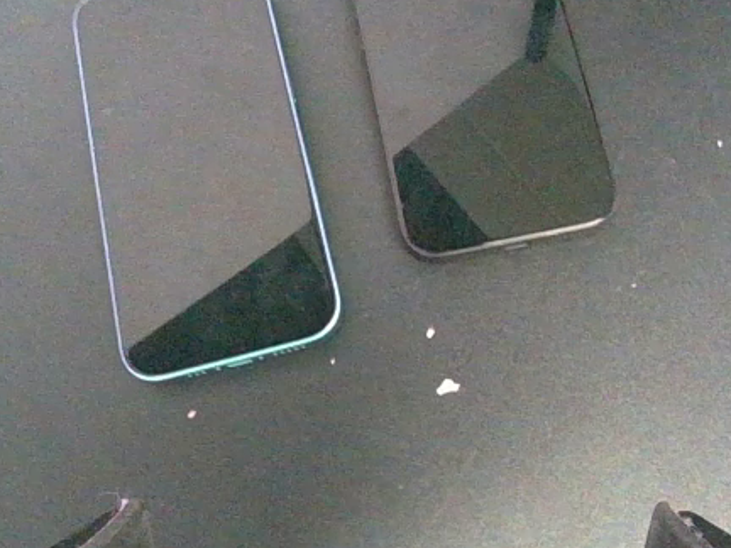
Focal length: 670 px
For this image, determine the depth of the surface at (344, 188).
225 millimeters

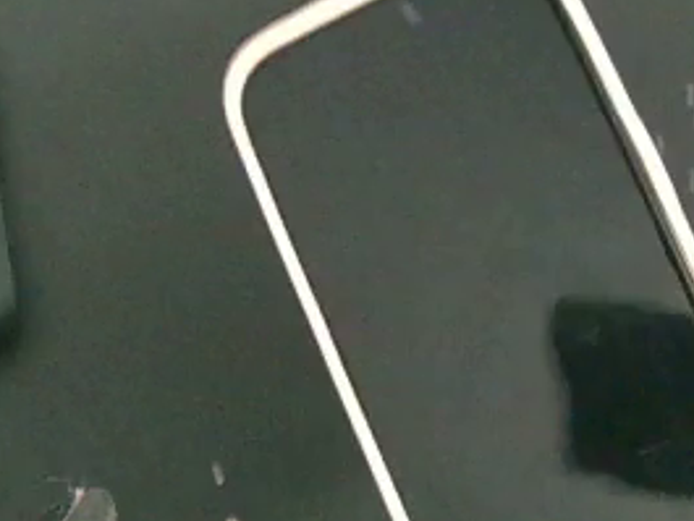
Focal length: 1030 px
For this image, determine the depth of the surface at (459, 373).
199 millimeters

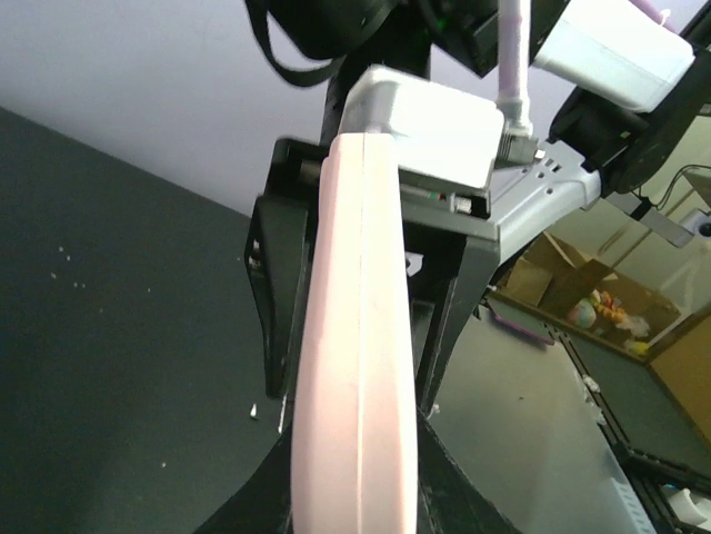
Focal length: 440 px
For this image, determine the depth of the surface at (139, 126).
655 millimeters

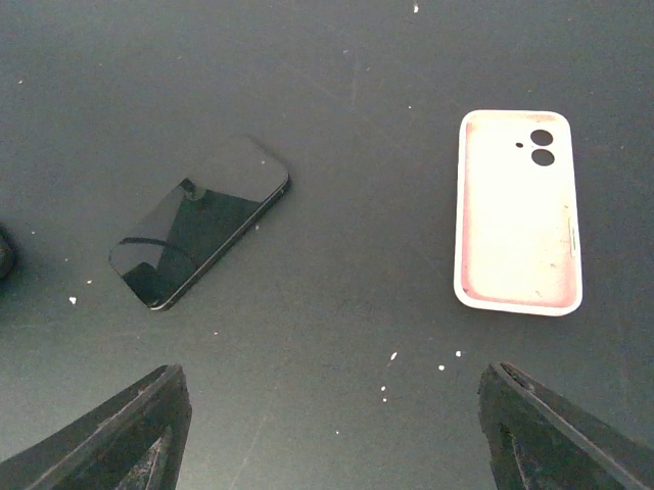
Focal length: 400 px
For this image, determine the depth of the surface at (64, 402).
277 millimeters

